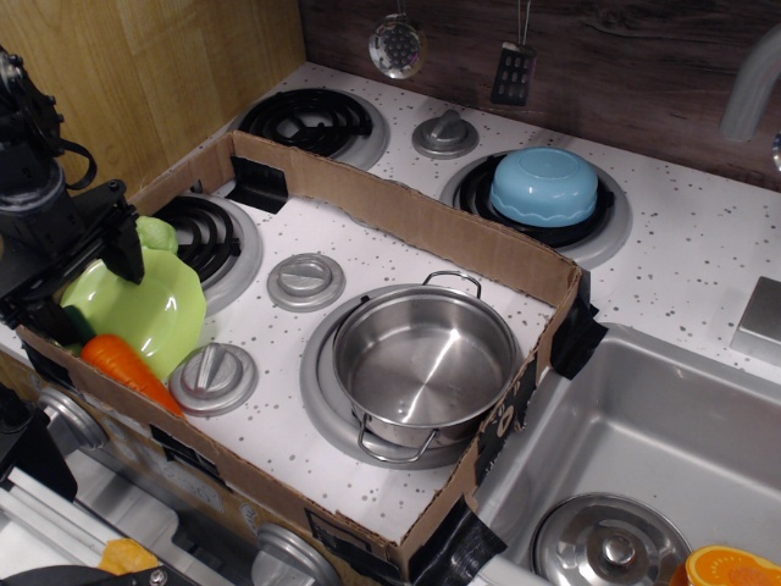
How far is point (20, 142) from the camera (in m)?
0.348
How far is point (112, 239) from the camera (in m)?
0.443
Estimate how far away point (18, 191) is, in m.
0.370
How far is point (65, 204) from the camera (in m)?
0.396
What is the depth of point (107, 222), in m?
0.441
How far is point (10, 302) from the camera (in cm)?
40.9
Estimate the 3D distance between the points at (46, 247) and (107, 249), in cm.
6.5
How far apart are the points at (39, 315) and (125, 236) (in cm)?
6.7
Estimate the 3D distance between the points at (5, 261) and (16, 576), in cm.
19.5
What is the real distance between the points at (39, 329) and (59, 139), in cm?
11.0
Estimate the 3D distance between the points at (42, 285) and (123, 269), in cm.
5.9
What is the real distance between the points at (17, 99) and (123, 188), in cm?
11.2
